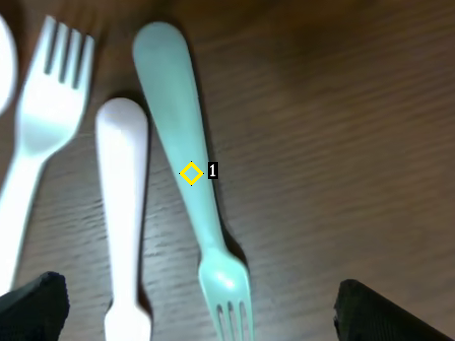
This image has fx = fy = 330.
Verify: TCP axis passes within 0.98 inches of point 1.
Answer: Yes
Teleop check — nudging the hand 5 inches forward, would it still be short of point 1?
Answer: No
